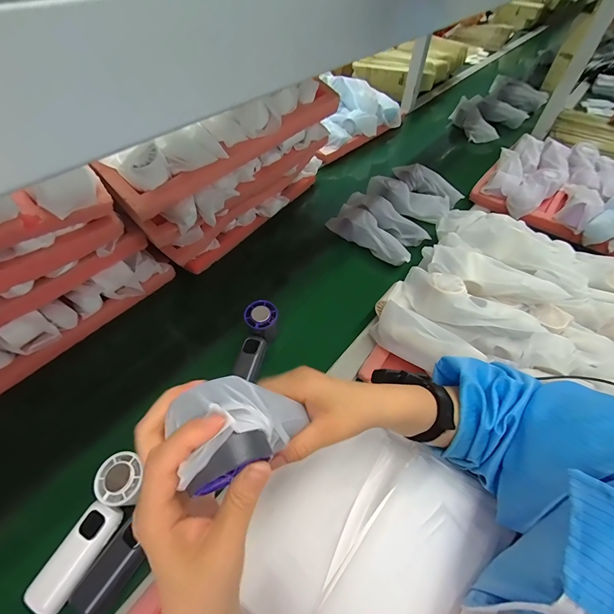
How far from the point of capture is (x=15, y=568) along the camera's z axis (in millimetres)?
442

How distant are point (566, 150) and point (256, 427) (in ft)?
3.564

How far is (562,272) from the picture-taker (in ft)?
1.654

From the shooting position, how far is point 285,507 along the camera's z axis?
0.366 m

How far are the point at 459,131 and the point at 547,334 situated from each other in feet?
3.025

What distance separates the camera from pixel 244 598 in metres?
0.314

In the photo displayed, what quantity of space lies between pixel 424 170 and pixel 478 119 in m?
0.500

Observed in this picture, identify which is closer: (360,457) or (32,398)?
(360,457)

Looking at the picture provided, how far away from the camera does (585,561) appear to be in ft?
0.592

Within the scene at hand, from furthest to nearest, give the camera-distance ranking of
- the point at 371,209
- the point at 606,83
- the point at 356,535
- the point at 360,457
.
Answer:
the point at 606,83 → the point at 371,209 → the point at 360,457 → the point at 356,535

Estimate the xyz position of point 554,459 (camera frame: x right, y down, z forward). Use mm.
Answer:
(213, 131, 274)

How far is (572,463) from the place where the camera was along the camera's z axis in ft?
0.836

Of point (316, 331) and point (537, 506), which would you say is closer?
point (537, 506)

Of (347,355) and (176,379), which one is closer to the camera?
(347,355)

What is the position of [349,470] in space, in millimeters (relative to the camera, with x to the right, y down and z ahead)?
(52, 201, 392)

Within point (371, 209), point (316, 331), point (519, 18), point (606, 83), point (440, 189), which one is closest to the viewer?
point (371, 209)

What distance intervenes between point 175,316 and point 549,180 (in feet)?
3.090

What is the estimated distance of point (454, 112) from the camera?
42.54 inches

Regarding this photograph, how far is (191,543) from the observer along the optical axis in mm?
182

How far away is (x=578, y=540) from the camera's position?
188 mm

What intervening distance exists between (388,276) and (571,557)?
1.824ft

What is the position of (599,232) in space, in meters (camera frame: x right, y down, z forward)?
(0.618, -0.157, 0.674)

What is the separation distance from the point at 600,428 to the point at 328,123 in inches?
37.62
